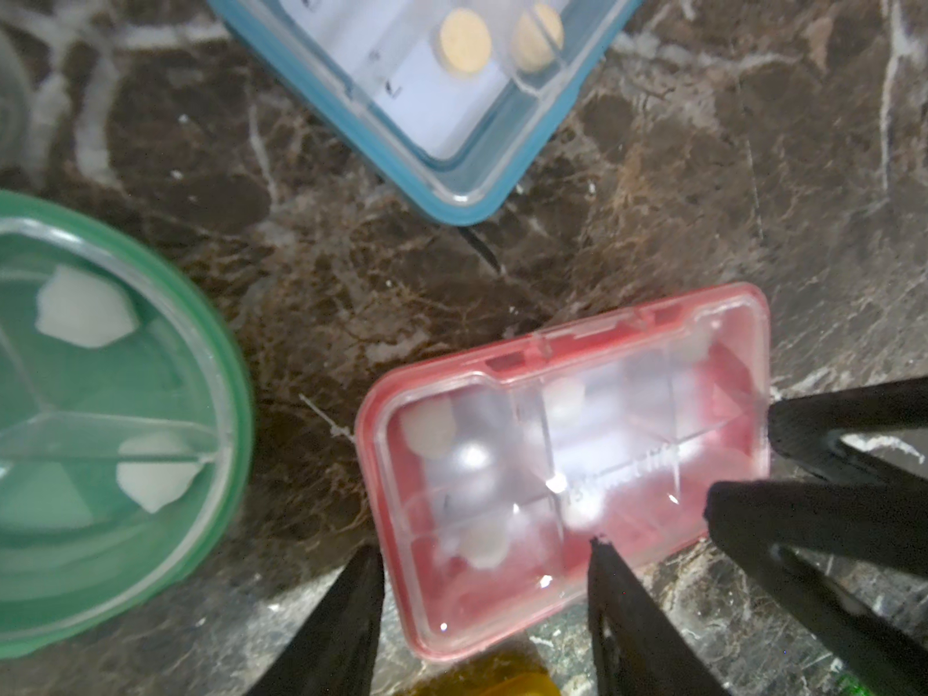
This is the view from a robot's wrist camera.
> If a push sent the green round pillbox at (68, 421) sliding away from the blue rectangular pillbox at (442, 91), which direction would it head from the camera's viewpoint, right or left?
Left.
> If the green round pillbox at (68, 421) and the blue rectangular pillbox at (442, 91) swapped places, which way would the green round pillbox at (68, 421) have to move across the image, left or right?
Right.
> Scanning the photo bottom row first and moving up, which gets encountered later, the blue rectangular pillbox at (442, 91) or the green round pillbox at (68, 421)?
The blue rectangular pillbox.
